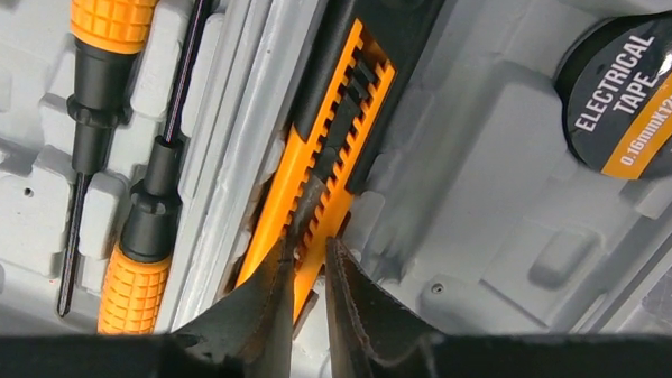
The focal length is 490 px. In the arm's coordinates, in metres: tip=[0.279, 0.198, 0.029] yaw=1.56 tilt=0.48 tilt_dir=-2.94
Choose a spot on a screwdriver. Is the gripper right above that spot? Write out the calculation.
Screwdriver: at (139, 266)
Spot straight below the gripper: (310, 248)
Error right in the image ≈ -0.056 m
Error up in the image ≈ -0.009 m
Image right, in the arm's axes = (cos(yaw), sin(yaw)) = (cos(1.56), sin(1.56)) = (0.011, 1.000)
Image up, in the arm's axes = (-sin(yaw), cos(yaw)) = (-1.000, 0.011)
Move = error right * image right + error up * image up = -0.056 * (0.011, 1.000) + (-0.009) * (-1.000, 0.011) = (0.008, -0.056) m
Goal = tip + move = (0.279, 0.198) + (0.008, -0.056) = (0.287, 0.142) m
Distance to move = sqrt(0.008^2 + (-0.056)^2) = 0.057 m
Lined up (within 0.02 m)? 0.057 >= 0.02, so no
